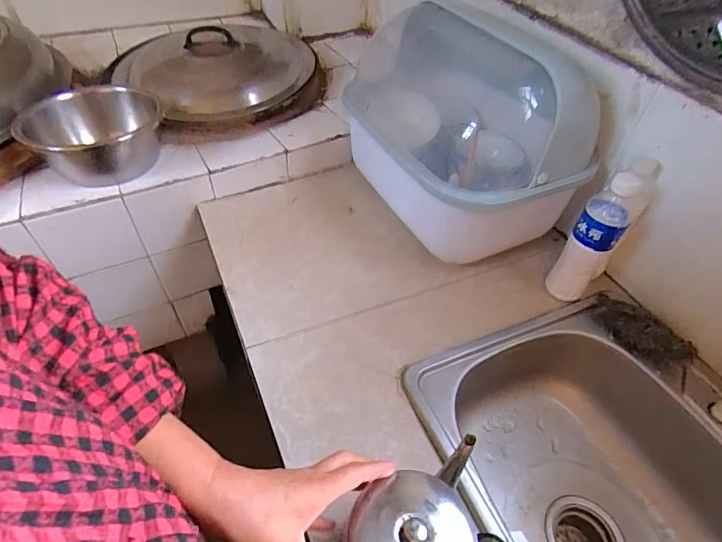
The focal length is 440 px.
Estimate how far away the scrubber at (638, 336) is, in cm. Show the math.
Edge pixels: (598, 295), (691, 361)
True size ≈ 17.3 cm
Size in the image = √((691 - 598)² + (361 - 295)²) = 114 px
Distance = focal length × true size / size in the image = 440 × 17.3 / 114 = 66.8 cm
